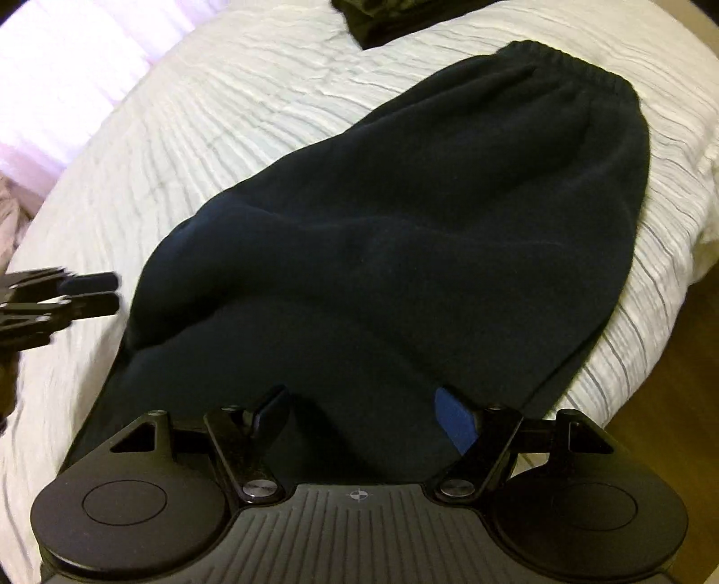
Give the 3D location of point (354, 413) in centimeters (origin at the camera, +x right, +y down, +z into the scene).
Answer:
(0.2, 4.6, 13.7)

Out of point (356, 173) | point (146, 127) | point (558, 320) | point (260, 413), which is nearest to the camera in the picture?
point (260, 413)

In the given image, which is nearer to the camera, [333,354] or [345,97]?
[333,354]

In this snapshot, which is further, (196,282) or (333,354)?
(196,282)

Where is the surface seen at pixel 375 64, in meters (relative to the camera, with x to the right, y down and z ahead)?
(0.026, -0.251, 0.286)

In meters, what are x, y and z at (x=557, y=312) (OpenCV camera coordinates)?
(0.095, 0.004, 0.134)

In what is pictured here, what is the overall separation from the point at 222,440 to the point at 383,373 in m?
0.080

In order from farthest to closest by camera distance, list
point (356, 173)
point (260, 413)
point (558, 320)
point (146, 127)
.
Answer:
point (146, 127)
point (356, 173)
point (558, 320)
point (260, 413)

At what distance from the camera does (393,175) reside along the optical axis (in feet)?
0.637

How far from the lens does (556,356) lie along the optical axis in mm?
121

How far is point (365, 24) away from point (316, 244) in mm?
372

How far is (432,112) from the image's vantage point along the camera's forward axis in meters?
0.199

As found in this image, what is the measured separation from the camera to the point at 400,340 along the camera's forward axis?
0.140m

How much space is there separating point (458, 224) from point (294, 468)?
0.142m

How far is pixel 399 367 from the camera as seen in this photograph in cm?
13.7

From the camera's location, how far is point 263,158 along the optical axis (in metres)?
0.288

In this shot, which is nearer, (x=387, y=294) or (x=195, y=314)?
(x=387, y=294)

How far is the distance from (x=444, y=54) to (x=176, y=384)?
362 mm

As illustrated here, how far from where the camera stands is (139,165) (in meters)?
0.433

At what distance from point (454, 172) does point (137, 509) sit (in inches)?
7.95

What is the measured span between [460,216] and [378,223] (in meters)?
0.043

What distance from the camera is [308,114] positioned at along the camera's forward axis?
0.290 metres

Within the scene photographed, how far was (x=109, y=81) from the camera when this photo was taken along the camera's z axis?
3.149 feet
